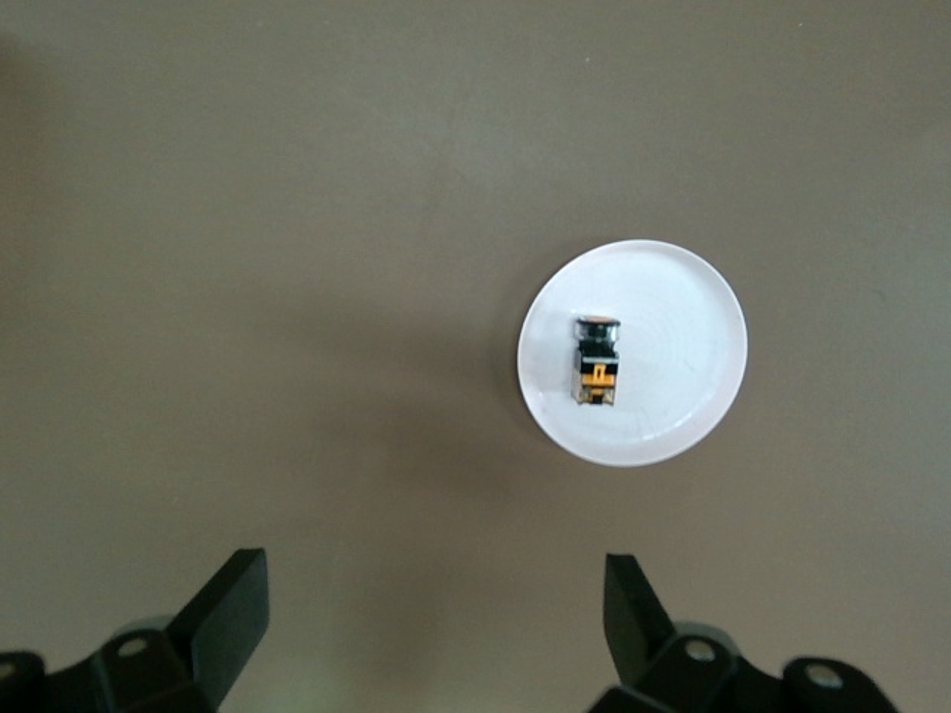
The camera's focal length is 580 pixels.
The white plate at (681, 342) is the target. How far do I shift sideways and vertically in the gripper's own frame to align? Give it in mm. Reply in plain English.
The alignment correction needed for the white plate at (681, 342) in gripper coordinates is 180 millimetres to the right and 37 millimetres up.
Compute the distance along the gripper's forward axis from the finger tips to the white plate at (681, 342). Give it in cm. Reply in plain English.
Moving straight along its axis, the tool tip reaches the level of the white plate at (681, 342) after 31.4 centimetres.
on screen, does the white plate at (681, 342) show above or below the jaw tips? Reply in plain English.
In the image, the white plate at (681, 342) is above the jaw tips.
